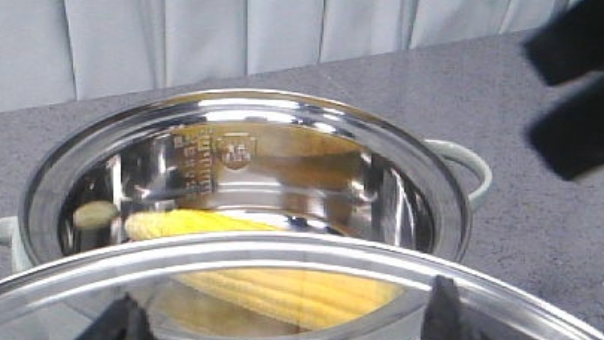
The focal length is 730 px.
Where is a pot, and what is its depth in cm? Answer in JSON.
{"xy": [291, 161], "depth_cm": 49.4}
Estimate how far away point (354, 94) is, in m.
0.804
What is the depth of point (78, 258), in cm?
18.2
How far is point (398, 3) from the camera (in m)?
0.880
